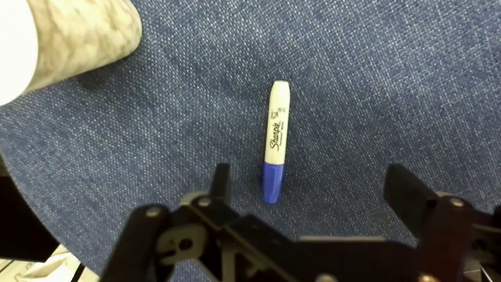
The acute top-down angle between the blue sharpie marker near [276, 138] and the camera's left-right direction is 88 deg.
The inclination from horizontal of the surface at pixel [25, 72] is 7 deg.
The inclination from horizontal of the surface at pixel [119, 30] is 86 deg.
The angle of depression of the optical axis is 68 deg.
